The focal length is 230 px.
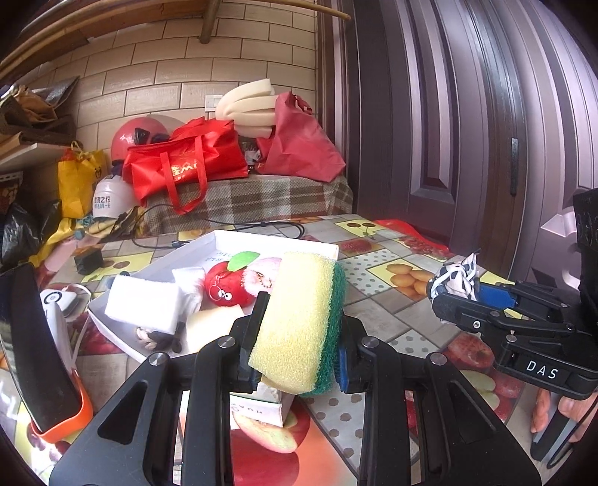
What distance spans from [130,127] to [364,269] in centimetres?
86.6

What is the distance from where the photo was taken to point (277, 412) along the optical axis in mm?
119

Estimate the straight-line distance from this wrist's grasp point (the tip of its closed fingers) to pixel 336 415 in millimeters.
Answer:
107

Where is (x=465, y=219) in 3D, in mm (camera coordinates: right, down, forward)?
(554, -82, 598)

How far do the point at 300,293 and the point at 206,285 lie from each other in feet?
0.690

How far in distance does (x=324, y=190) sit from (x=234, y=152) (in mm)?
332

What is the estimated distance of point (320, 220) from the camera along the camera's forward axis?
679 millimetres

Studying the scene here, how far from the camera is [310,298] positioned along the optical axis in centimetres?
8.5

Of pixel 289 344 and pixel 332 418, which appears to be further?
pixel 332 418

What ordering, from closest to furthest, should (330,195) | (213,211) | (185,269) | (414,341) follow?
(414,341)
(185,269)
(213,211)
(330,195)

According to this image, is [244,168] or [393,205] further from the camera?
[393,205]

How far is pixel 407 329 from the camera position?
240 millimetres

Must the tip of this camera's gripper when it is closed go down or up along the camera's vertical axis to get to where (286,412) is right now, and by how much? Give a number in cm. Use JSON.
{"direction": "down", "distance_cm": 9.1}

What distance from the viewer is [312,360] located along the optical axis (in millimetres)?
69

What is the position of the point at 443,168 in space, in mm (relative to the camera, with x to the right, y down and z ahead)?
(521, -270, 661)

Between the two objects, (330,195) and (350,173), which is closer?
(330,195)

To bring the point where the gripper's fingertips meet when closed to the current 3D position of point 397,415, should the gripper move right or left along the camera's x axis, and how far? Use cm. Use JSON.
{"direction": "right", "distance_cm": 2.7}

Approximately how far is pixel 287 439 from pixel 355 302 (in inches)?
8.23

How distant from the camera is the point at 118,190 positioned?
611 millimetres

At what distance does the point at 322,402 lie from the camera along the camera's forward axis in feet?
0.517

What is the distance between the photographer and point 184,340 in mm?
207

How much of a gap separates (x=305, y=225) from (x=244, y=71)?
2.774ft

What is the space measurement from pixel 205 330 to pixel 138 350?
0.087 m

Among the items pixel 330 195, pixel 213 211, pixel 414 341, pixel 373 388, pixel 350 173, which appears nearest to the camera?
pixel 373 388

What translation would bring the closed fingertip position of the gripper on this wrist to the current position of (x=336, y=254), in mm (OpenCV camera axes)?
(67, -19, 246)

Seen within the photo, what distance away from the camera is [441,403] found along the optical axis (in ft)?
0.148

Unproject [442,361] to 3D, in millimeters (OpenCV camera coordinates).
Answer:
(52, 41, 61)
